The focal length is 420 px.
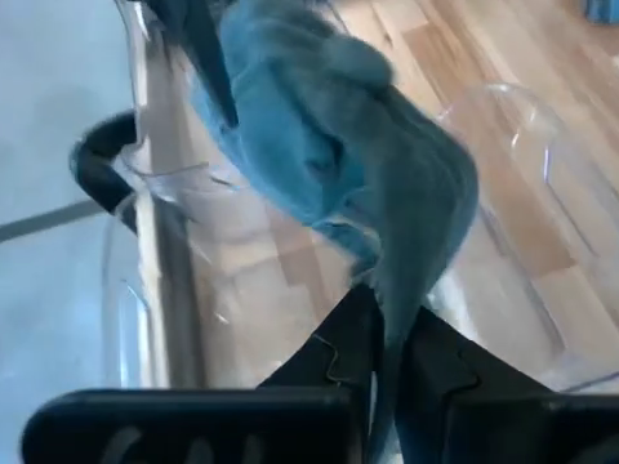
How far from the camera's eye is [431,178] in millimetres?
100

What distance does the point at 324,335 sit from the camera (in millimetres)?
76

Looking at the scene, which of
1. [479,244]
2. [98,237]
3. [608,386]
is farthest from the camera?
[98,237]

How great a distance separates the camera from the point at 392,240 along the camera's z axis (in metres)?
0.095

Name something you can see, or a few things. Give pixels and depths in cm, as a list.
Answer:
- hat [343,143]: 10.9 cm

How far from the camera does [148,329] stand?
0.981 ft

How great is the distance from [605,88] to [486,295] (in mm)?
233

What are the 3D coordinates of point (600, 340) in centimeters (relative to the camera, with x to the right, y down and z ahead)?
(19.1, 7.2, 25.6)

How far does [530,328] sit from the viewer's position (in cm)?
26.9

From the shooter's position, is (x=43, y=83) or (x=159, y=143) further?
(x=43, y=83)

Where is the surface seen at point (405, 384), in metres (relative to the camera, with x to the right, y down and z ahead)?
(0.019, 0.030, 0.079)

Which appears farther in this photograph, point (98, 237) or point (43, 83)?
point (43, 83)

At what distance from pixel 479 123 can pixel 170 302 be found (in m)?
0.295

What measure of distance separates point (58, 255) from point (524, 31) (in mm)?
1539

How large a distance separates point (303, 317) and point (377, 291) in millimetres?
219

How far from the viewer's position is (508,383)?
0.189 feet

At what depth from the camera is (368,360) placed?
0.067 m

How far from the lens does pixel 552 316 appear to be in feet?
0.883
